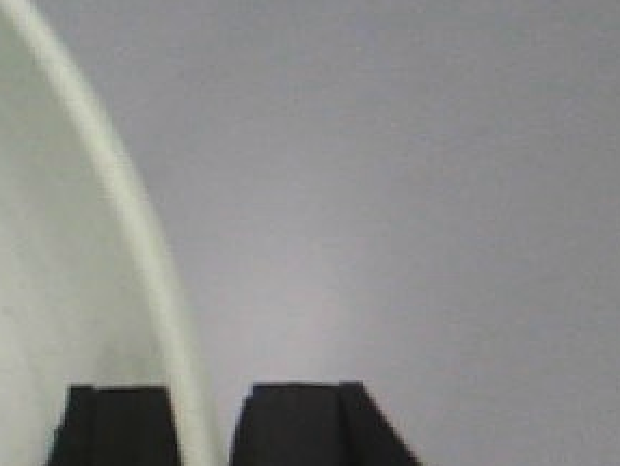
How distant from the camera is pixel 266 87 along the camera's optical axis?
1.79m

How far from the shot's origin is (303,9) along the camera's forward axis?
1929 mm

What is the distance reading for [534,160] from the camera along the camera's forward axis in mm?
1554

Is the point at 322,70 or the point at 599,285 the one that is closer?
the point at 599,285

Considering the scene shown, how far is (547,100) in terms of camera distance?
1.64 meters

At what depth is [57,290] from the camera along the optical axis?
0.518 ft

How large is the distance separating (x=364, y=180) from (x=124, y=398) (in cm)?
148.0

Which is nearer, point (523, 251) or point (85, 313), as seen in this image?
point (85, 313)

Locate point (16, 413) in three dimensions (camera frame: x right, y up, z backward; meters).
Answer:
(-0.043, -0.026, -0.156)

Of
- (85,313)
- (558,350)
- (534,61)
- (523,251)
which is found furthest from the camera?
(534,61)

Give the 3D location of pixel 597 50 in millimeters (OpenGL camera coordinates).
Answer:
(440, 284, -1697)

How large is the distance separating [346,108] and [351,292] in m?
0.39

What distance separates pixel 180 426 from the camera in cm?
10.7

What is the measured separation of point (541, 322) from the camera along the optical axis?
4.449ft

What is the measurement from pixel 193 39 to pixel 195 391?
6.116 feet

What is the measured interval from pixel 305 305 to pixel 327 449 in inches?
52.67

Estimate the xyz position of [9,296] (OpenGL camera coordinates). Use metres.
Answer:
(-0.047, -0.010, -0.165)

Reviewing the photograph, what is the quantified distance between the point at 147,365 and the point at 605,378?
1.22m

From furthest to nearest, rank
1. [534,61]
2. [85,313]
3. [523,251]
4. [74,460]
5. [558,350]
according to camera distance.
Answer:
1. [534,61]
2. [523,251]
3. [558,350]
4. [85,313]
5. [74,460]

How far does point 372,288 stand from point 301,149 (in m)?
0.31

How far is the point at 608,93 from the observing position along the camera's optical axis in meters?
1.63

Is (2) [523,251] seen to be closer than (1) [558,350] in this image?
No

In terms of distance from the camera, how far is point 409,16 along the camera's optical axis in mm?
1858
